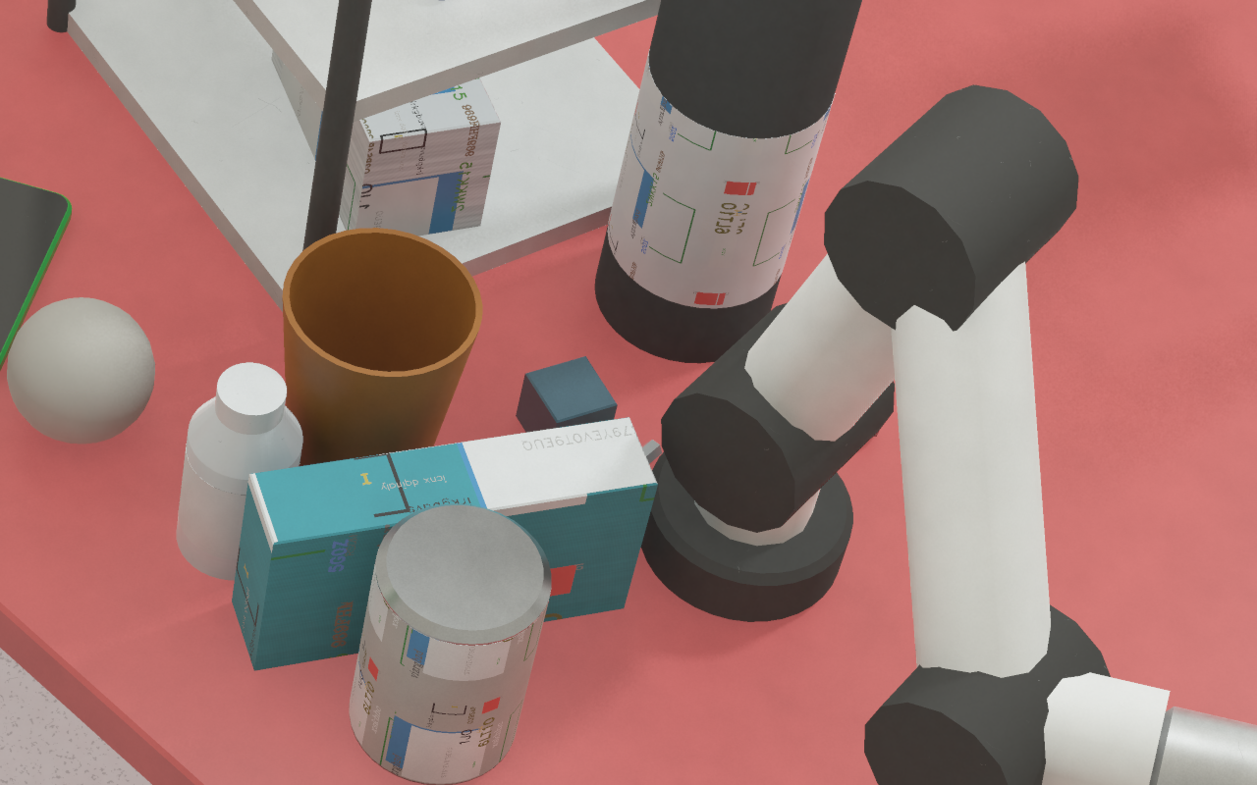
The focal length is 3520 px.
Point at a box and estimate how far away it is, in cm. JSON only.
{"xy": [359, 500], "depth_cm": 150.2}
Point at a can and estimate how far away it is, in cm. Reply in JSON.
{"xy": [448, 643], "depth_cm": 144.3}
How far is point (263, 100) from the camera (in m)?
1.761
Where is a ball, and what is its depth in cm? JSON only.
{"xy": [81, 370], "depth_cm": 156.6}
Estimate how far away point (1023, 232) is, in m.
1.411
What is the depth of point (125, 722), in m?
1.520
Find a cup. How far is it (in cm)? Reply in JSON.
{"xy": [376, 327], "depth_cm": 161.3}
